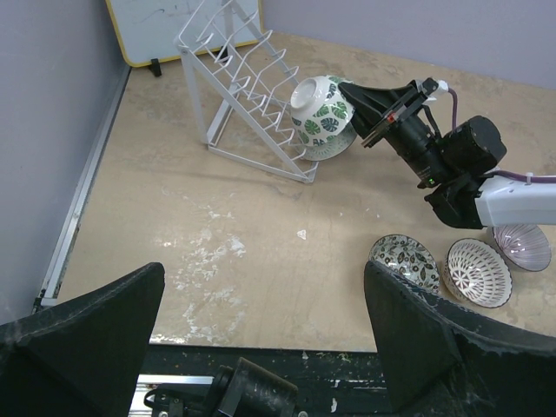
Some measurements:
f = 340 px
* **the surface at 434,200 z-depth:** 504 mm
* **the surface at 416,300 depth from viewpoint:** 96 mm
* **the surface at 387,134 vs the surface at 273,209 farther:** the surface at 273,209
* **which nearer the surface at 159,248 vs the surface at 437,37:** the surface at 159,248
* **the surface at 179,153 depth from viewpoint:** 586 mm
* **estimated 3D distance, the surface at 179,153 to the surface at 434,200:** 424 mm
